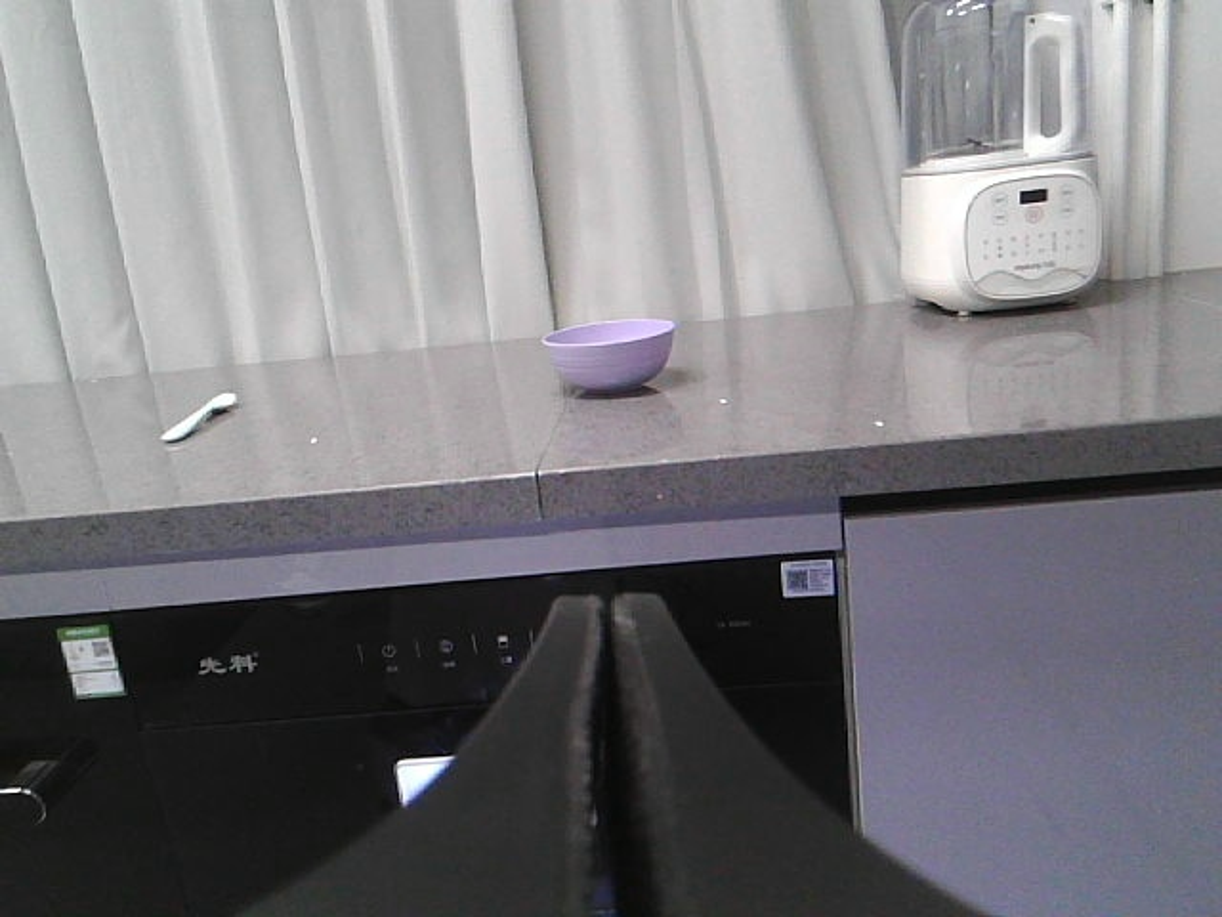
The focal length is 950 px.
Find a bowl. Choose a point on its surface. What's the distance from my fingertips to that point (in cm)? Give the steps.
Where the fingertips would meet: pixel (607, 664), depth ≈ 12.0 cm
Bowl: pixel (600, 358), depth ≈ 91.8 cm
Ahead = object depth - fingertip depth = 91.8 - 12.0 = 79.8 cm
Right of the fingertips ≈ -0.6 cm
Down from the fingertips ≈ -9.8 cm
Straight-line distance = sqrt(ahead^2 + right^2 + down^2) = sqrt(79.8^2 + (-0.6)^2 + (-9.8)^2) = 80.4 cm
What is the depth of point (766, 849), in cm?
6.5
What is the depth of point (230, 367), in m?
1.382
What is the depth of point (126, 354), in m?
1.413
